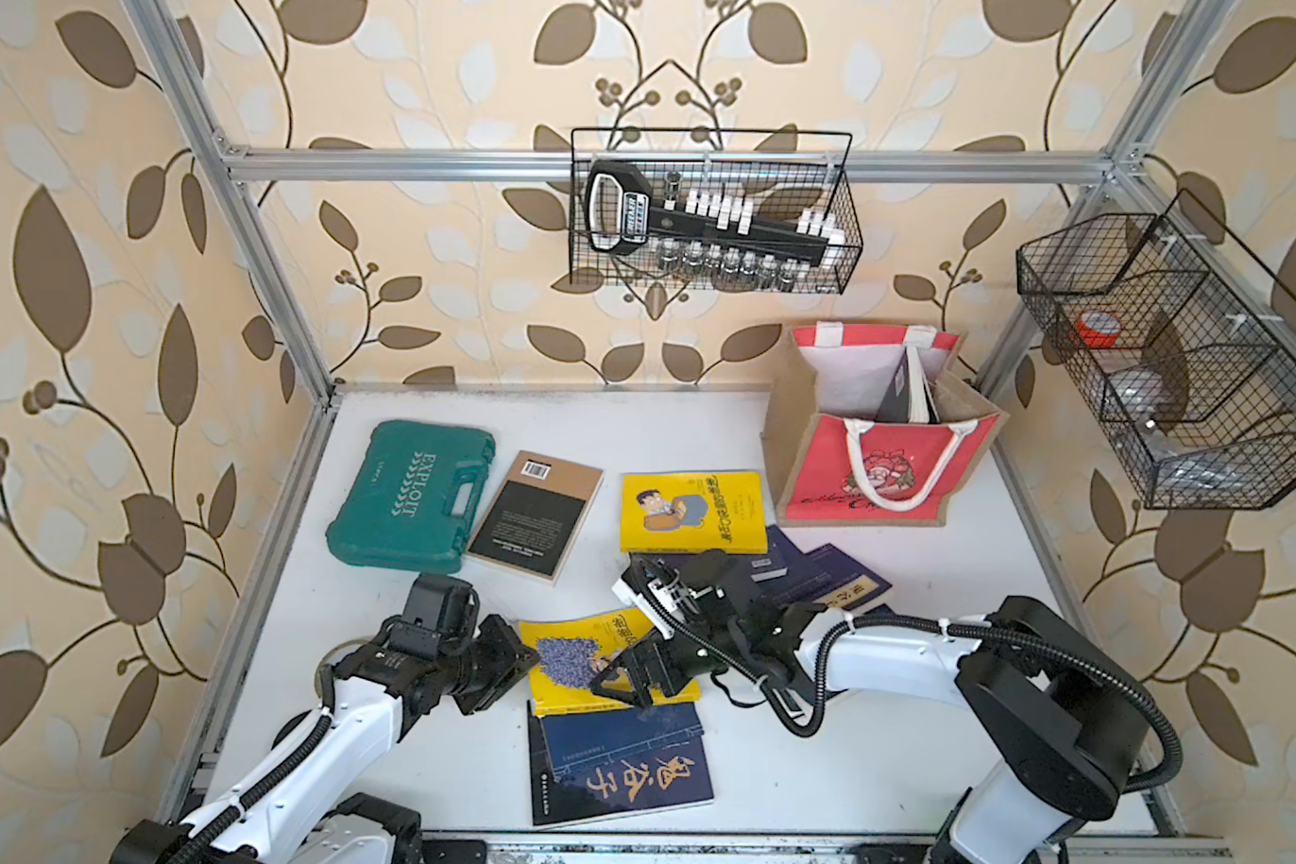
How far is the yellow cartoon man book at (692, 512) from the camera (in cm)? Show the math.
Endpoints: (620, 512), (764, 512)
Real span ≈ 21.3 cm
Span in the image = 764 - 620 = 144 px
Focal length ≈ 700 px
Distance from the camera = focal length · real span / span in the image = 700 · 21.3 / 144 = 103.5 cm
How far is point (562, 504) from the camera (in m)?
1.049
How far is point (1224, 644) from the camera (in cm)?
78.5
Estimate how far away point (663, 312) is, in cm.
113.1
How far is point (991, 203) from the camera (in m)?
0.985
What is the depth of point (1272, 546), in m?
0.723
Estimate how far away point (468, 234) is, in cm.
102.2
